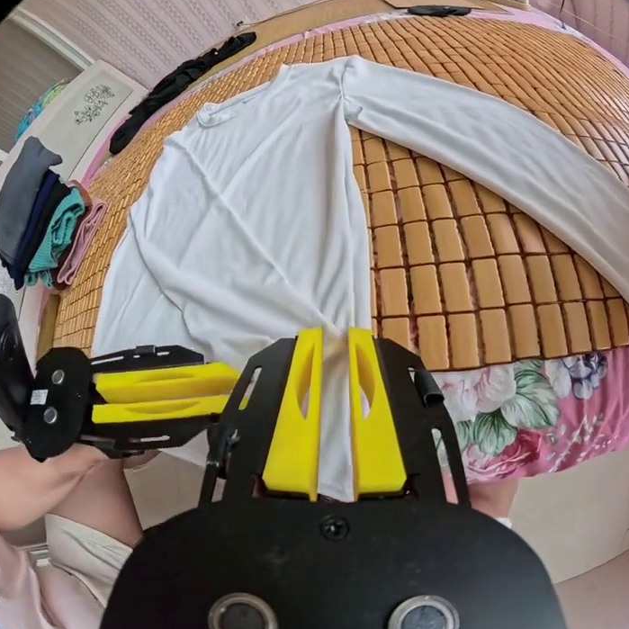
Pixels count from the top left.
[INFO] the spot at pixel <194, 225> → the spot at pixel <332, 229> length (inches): 8
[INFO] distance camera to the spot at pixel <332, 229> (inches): 9
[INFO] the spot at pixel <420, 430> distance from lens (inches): 3
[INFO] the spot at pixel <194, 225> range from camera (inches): 13
